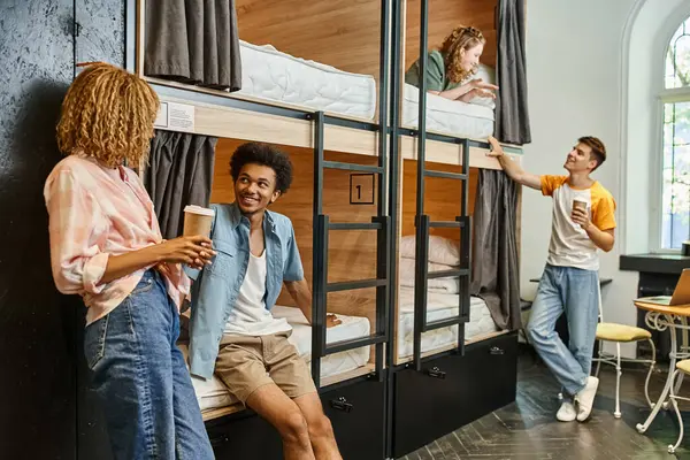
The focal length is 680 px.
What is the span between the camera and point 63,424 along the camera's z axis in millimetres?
2268

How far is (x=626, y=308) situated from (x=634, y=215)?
800 millimetres

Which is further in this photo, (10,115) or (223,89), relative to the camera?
(223,89)

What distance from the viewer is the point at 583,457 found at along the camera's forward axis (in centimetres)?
363

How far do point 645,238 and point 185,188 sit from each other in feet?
15.3

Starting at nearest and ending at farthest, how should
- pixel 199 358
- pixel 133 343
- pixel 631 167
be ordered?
pixel 133 343 → pixel 199 358 → pixel 631 167

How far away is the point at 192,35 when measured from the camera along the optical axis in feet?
8.34

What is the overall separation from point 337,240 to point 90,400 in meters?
1.68

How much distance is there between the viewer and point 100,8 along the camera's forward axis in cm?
231

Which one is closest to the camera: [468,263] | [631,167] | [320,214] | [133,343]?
[133,343]

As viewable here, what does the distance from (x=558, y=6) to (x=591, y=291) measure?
2924mm

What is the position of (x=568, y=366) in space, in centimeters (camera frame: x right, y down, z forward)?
(140, 85, 428)

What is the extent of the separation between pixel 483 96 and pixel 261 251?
77.5 inches

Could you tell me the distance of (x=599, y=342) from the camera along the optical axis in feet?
18.9

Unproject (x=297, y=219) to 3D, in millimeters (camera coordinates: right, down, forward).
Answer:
(-267, -61, 3818)

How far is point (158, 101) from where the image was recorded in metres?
2.06

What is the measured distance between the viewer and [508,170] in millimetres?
4445

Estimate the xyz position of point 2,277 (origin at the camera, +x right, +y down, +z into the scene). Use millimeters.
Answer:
(-1061, 148, 2117)

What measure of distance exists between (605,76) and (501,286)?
96.2 inches

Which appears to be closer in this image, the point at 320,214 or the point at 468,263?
the point at 320,214

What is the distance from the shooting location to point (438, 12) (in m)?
4.73

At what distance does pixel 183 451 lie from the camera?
81.7 inches

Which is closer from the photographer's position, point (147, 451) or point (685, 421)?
point (147, 451)
